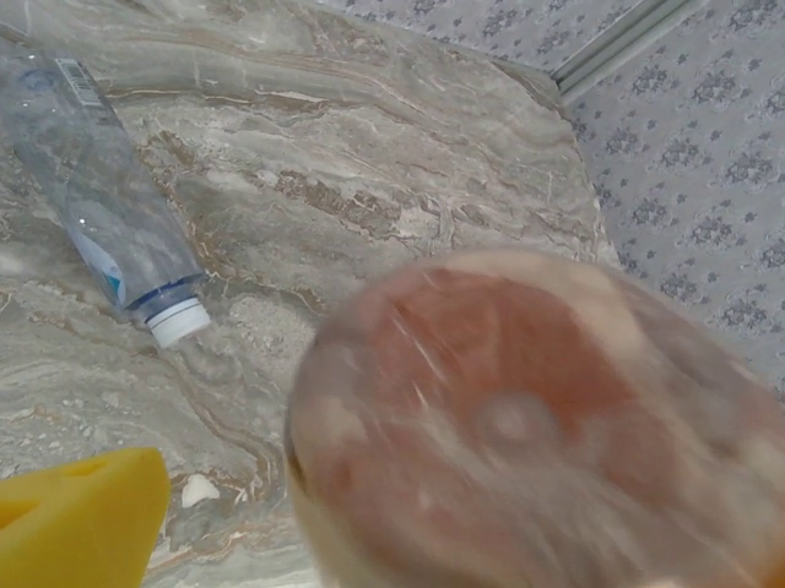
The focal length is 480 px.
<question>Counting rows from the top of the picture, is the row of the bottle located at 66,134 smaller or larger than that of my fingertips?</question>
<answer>smaller</answer>
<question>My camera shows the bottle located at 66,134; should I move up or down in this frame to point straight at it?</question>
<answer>up</answer>
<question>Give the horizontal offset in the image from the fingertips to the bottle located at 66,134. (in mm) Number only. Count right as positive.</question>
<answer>-208</answer>
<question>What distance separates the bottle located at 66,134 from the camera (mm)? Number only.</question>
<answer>293</answer>
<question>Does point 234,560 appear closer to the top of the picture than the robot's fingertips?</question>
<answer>no</answer>
